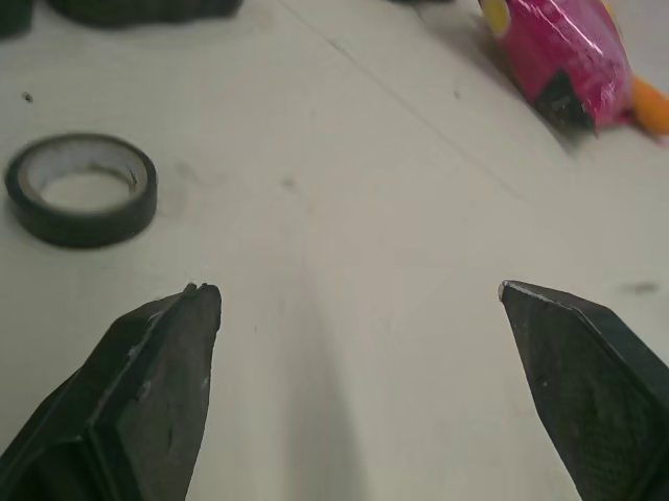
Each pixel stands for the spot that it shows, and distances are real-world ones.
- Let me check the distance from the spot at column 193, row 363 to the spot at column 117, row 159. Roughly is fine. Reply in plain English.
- Straight line: 14 centimeters.
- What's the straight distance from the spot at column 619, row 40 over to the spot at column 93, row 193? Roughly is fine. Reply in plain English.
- Around 45 centimeters.
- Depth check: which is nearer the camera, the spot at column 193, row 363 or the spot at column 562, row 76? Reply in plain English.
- It's the spot at column 193, row 363.
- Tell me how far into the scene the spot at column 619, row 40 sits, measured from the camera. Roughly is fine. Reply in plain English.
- Roughly 37 centimeters.
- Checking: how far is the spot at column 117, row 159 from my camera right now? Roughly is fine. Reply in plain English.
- 18 centimeters from the camera.
